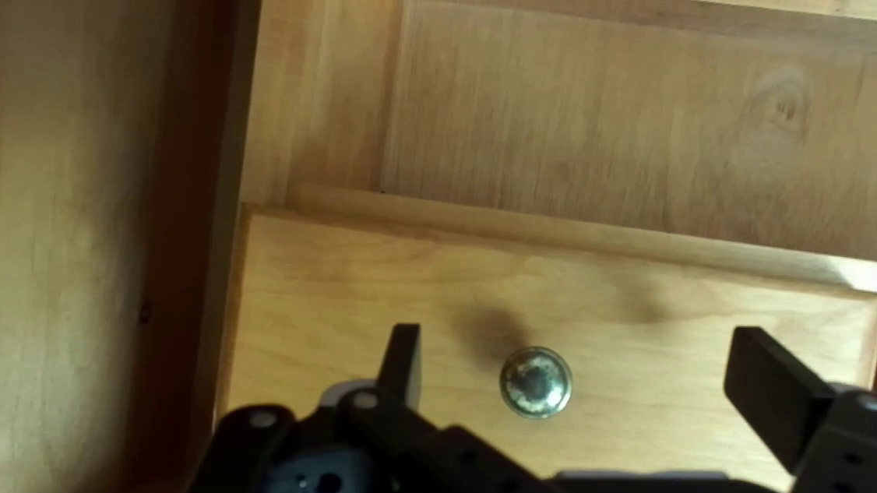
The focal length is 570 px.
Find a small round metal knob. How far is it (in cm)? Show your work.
Pixel: (534, 380)
Edge pixels: (500, 382), (572, 382)
Span in pixels = 572 - 500 = 72 px
Real span: about 2.0 cm
Distance = focal length * real span / span in pixels = 570 * 2.0 / 72 = 15.8 cm
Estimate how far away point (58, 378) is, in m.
0.245
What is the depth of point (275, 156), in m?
0.199
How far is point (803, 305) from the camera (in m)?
0.173
